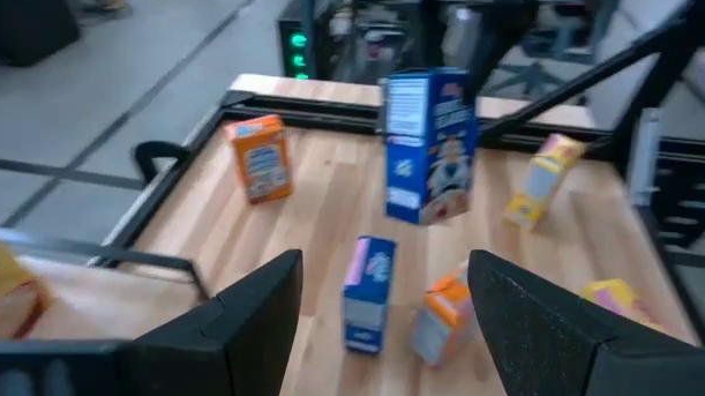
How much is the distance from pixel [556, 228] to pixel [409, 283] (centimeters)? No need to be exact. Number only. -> 25
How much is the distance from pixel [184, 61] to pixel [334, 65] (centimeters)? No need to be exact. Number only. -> 131
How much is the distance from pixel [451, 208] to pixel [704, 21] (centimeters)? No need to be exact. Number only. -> 49
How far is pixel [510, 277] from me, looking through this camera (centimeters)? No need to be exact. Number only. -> 8
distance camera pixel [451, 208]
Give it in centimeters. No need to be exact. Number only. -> 32
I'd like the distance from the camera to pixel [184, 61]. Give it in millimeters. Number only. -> 2918
